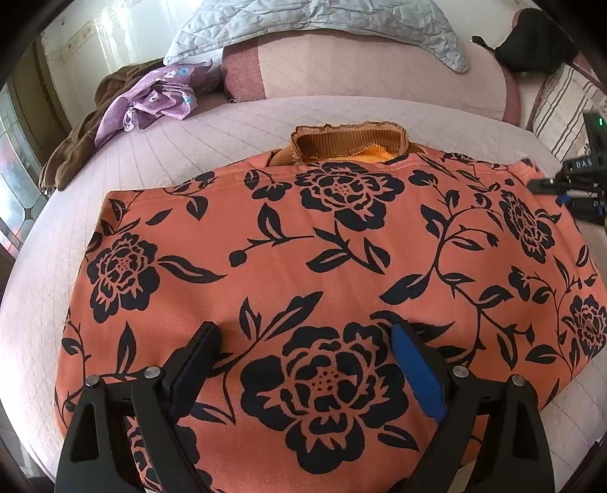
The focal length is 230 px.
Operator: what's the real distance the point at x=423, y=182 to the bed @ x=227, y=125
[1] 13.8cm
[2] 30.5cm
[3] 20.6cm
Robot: [2]
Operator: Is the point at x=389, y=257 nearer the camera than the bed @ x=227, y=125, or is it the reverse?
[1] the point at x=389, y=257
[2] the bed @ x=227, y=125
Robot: [1]
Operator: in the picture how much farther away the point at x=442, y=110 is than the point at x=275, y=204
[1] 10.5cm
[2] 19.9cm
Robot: [2]
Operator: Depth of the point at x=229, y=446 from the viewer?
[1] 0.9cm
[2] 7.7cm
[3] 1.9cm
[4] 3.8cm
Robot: [2]
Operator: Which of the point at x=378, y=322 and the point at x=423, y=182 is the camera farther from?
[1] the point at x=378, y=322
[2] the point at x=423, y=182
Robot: [2]
